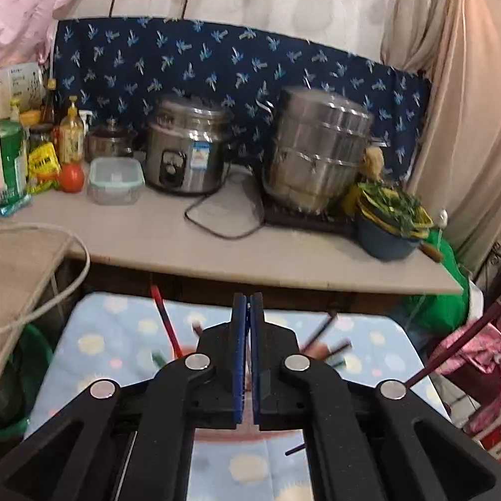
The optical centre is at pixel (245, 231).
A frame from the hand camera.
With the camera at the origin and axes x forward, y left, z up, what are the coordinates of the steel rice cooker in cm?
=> 78.9, 16.1, 18.3
